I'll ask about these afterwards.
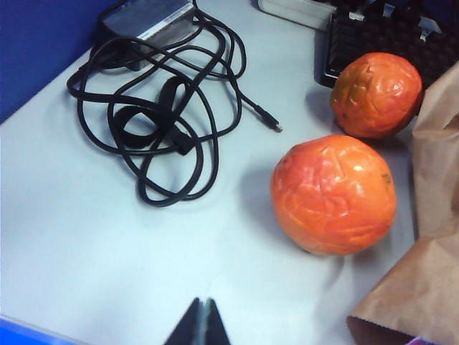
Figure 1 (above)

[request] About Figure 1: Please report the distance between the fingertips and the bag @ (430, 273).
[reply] The distance from the fingertips to the bag @ (430, 273) is 0.129 m.
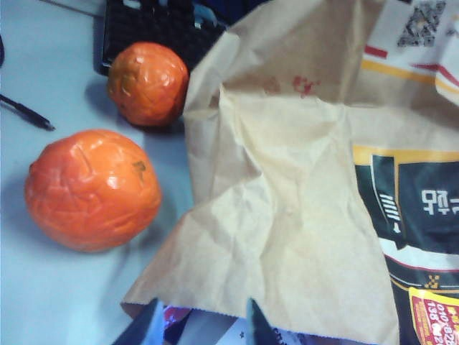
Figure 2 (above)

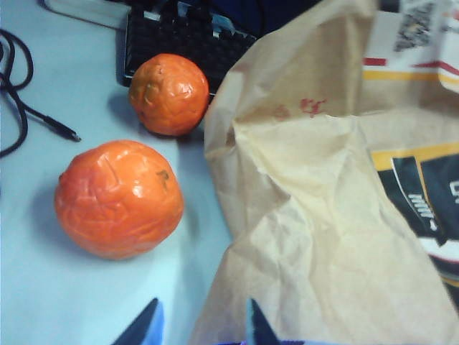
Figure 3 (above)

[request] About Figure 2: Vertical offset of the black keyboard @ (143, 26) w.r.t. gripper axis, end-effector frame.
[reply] In the end effector frame, the vertical misalignment between the approach axis and the black keyboard @ (143, 26) is 0.043 m up.
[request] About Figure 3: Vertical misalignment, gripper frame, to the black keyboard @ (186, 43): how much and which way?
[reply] The gripper's vertical error to the black keyboard @ (186, 43), expressed in its own frame, is 0.023 m up.
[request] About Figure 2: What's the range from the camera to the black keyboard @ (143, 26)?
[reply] The z-distance from the camera to the black keyboard @ (143, 26) is 0.391 m.
